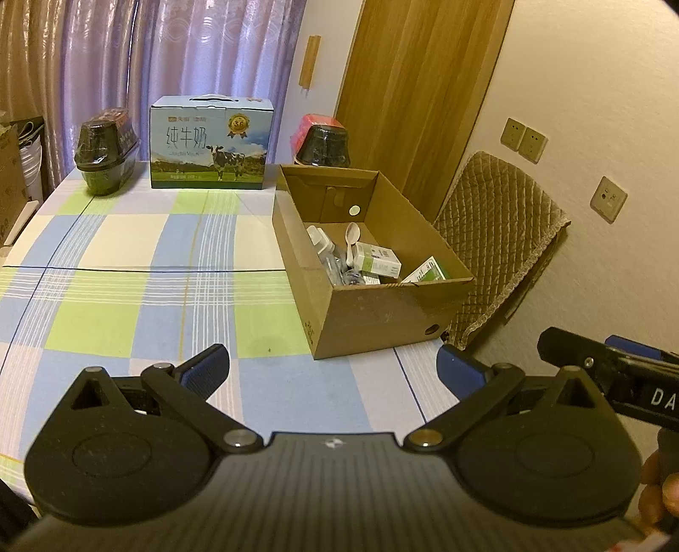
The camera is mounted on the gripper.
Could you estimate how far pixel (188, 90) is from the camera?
~1301 millimetres

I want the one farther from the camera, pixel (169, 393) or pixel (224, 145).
pixel (224, 145)

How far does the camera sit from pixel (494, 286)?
~836 millimetres

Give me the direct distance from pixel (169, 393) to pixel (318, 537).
~58 millimetres

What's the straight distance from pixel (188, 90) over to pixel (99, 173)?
~1061 millimetres

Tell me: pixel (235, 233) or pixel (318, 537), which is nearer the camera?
pixel (318, 537)

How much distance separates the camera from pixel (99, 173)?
~534 millimetres

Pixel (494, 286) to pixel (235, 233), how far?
~709 millimetres

